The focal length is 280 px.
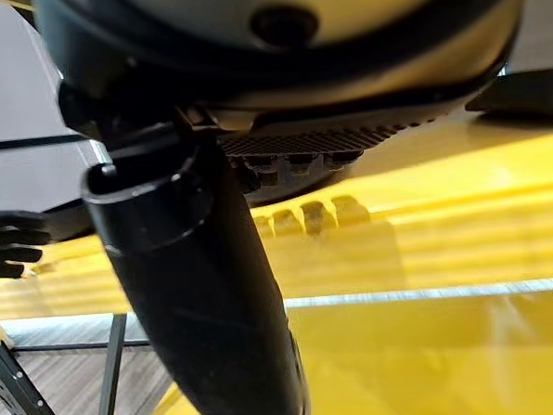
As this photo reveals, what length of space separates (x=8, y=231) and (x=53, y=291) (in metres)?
0.064

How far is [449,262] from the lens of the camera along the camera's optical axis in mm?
148

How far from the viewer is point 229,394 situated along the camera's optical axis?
6.7 centimetres

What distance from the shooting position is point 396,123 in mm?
64

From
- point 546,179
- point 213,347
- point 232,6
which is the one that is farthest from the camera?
point 546,179

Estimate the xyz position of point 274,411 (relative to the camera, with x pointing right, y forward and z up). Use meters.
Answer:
(-0.001, 0.074, -0.055)

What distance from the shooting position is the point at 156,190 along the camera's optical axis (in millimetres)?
50

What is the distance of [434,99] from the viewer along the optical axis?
0.057 metres

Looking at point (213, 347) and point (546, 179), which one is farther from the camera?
point (546, 179)

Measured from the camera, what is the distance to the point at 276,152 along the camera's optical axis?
7.4 cm

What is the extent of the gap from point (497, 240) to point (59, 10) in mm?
177

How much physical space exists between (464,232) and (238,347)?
132 mm

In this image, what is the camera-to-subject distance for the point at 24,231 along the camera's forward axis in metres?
0.245

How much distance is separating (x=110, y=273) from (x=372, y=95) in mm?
238

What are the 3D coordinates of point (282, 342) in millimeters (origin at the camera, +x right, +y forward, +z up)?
(1, 71, -34)

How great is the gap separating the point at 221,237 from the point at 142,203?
1.6 cm

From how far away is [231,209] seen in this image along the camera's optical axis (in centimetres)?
6.0

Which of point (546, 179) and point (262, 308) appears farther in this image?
point (546, 179)

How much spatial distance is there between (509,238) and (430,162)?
10.8cm

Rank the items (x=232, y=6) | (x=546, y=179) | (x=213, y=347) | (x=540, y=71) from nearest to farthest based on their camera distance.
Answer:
(x=232, y=6) < (x=213, y=347) < (x=546, y=179) < (x=540, y=71)

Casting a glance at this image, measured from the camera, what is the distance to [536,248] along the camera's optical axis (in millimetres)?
137

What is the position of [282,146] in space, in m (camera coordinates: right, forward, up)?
(0.001, 0.070, 0.015)

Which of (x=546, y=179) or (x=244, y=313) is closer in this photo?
(x=244, y=313)
